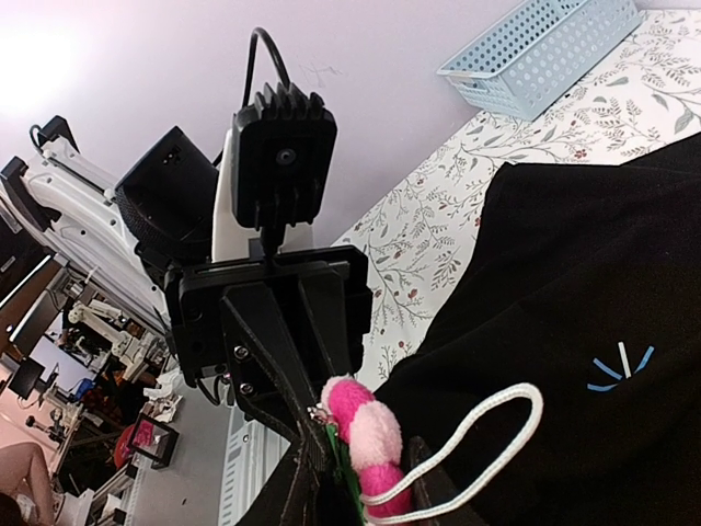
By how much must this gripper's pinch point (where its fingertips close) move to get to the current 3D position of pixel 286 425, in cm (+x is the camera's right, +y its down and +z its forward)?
(-2.7, 1.1, 4.2)

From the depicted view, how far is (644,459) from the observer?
5.12 inches

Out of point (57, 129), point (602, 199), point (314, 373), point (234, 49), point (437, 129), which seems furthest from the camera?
point (437, 129)

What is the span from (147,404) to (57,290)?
1.257 ft

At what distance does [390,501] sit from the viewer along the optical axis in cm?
7.0

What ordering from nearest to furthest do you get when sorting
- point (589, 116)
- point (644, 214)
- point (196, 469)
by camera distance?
point (644, 214) < point (589, 116) < point (196, 469)

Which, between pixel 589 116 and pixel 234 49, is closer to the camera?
pixel 589 116

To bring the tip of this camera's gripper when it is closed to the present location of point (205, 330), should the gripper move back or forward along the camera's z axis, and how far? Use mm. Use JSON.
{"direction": "forward", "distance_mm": 65}

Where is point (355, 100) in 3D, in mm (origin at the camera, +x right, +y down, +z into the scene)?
(5, -260, 567)

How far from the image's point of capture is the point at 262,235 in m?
0.164

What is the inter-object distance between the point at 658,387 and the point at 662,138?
229mm

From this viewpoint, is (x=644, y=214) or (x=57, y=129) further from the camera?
(x=57, y=129)

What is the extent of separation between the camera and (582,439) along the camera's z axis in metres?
0.162

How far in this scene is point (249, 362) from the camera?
151 mm

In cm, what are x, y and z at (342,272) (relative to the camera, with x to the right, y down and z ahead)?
(-0.5, 0.5, 18.7)

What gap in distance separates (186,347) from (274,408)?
0.167 feet

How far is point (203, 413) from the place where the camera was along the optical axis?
554mm

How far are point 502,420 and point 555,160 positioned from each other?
0.273 m

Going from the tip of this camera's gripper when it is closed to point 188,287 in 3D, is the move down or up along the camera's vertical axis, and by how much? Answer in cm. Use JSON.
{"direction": "up", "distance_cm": 4.2}

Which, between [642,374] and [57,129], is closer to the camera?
[642,374]

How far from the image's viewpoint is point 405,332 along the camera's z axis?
13.61 inches

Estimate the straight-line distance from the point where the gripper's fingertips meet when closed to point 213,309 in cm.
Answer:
9.3

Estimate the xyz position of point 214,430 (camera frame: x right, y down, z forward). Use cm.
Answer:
(-20.4, 24.9, 49.0)

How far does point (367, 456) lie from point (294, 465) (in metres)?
0.017

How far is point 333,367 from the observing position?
0.129 meters

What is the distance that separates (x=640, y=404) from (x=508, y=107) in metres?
0.400

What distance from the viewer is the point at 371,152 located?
1.997 feet
